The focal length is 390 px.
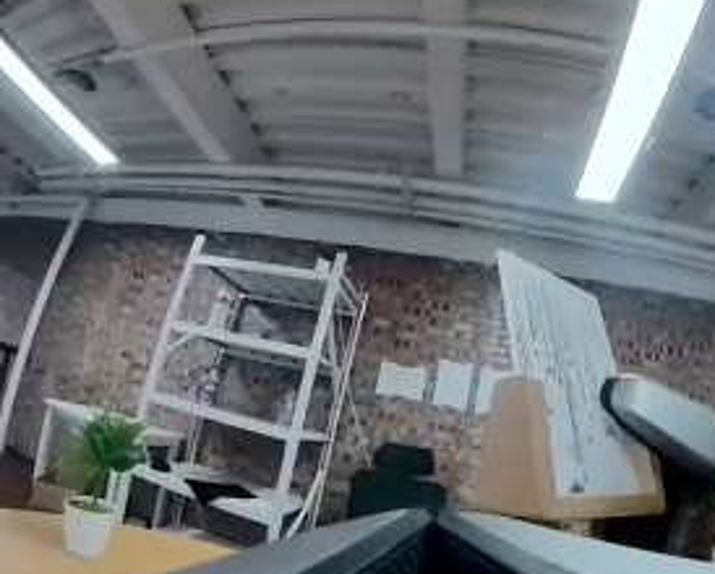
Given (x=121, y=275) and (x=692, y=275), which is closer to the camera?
(x=692, y=275)

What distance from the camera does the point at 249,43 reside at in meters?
2.249

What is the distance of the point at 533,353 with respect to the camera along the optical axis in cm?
18.6

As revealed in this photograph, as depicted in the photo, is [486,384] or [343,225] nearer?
[486,384]

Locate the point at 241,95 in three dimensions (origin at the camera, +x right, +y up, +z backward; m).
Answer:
(-0.849, 1.366, -2.705)

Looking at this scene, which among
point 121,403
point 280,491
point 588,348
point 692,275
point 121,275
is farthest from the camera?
point 121,275

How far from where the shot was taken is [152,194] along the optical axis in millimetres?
3714

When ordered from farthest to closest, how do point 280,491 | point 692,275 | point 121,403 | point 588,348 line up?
point 121,403 > point 692,275 > point 280,491 > point 588,348

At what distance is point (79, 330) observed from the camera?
3.289 meters

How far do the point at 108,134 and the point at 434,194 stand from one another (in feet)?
10.301

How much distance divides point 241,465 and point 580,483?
9.049 ft

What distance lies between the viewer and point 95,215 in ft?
12.505

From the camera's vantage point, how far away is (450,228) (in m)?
2.882

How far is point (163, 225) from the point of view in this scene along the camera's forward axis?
11.579 ft

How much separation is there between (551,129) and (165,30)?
234.7 cm

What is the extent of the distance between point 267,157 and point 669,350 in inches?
135.99

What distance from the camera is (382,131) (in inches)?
106.70

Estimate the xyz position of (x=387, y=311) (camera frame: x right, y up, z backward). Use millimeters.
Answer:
(209, -174, -2767)

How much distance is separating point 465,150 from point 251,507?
2.551 m

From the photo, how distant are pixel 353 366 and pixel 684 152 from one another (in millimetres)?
2610

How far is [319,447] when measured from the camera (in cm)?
245.4

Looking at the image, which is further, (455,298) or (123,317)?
(123,317)

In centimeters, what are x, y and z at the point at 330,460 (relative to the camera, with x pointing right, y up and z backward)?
(-20.2, -113.4, -245.7)
